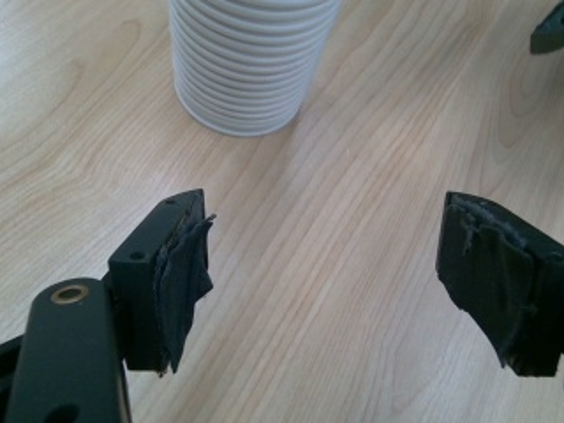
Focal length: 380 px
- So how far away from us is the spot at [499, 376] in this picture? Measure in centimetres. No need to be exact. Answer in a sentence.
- In camera coordinates, the spot at [499, 376] has a depth of 18 cm.
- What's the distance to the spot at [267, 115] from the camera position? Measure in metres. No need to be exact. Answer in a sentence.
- The spot at [267, 115] has a depth from the camera of 0.19 m.
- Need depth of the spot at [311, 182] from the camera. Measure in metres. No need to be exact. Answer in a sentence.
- The distance between the lens and the spot at [311, 182] is 0.20 m.
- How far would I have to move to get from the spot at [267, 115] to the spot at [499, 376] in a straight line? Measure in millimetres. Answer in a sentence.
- A straight line from the spot at [267, 115] to the spot at [499, 376] would be 169 mm long.
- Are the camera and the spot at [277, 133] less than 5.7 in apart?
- No
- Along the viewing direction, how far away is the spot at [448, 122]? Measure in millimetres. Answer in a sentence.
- From the viewpoint of this photo, the spot at [448, 122] is 236 mm away.
